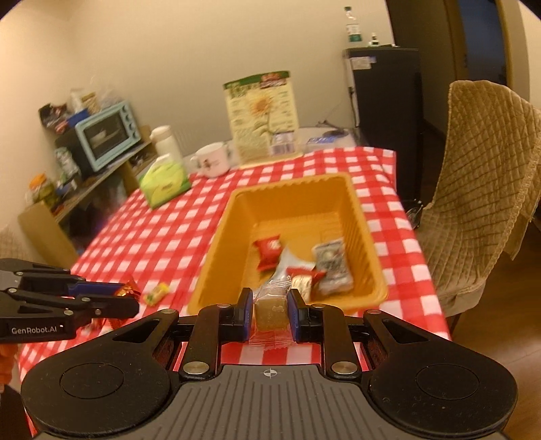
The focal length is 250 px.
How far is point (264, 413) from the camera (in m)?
0.04
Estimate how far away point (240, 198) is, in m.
0.46
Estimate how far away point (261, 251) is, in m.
0.39
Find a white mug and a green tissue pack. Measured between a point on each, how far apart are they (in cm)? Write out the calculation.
White mug: at (211, 159), depth: about 68.1 cm
Green tissue pack: at (164, 180), depth: about 64.6 cm
Offset across the image: about 14.1 cm
Depth offset = 68.1 - 64.6 = 3.5 cm
Total distance = sqrt(offset across the image^2 + depth offset^2) = sqrt(14.1^2 + 3.5^2) = 14.5 cm
